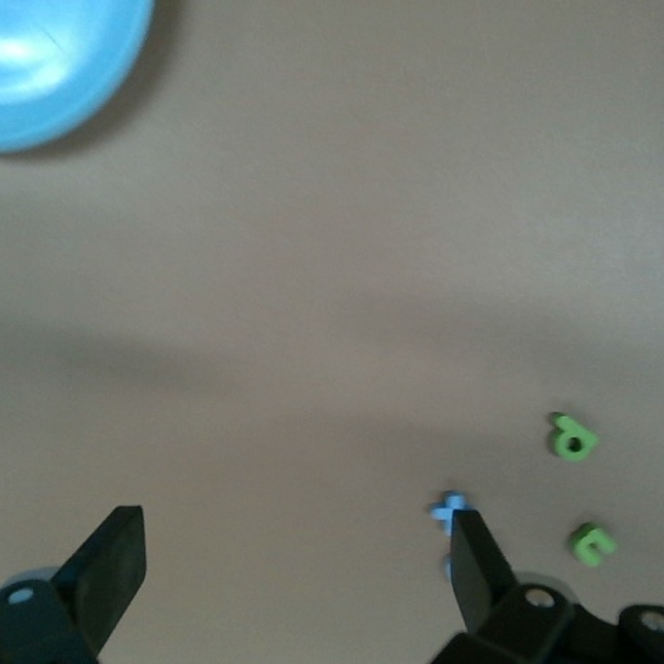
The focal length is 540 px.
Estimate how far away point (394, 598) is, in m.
0.39
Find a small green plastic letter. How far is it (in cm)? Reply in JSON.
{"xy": [573, 441], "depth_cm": 36.4}
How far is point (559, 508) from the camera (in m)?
0.37
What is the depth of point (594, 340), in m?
0.35
